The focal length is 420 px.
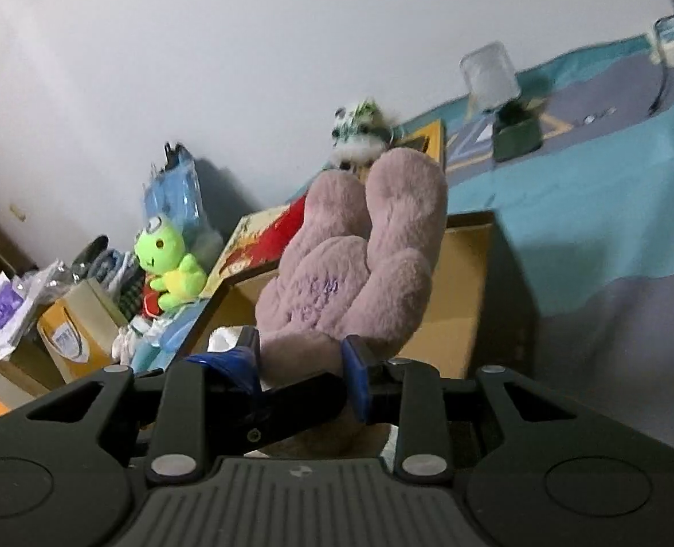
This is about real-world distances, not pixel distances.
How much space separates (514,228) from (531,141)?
0.153 m

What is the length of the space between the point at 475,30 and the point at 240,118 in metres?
0.468

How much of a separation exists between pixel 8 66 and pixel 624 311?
4.483 feet

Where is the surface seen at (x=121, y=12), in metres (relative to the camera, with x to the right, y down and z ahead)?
(-0.417, -0.508, 0.646)

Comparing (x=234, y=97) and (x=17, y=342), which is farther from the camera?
(x=17, y=342)

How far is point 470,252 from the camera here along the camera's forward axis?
1.039 ft

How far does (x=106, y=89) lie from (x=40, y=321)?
54.8 centimetres

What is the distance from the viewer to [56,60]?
766 mm

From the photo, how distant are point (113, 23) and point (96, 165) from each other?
439mm

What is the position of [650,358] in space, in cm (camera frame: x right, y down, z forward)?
(21.6, 6.3, 23.2)

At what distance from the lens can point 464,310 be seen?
1.207 feet

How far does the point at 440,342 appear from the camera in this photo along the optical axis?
372 mm

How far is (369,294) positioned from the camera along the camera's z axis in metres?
0.154

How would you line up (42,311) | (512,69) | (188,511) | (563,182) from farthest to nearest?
(42,311) → (512,69) → (563,182) → (188,511)

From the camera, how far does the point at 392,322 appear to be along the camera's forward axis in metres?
0.148

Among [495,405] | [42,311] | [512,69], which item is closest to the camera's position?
[495,405]

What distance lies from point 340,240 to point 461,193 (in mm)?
380

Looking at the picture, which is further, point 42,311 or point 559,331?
point 42,311

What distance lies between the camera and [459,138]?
2.010ft

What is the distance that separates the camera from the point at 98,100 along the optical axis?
827 mm

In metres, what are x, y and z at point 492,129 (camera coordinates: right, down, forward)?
(0.224, -0.199, 0.558)

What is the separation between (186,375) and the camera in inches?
3.33

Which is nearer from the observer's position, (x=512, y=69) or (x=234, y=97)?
(x=512, y=69)
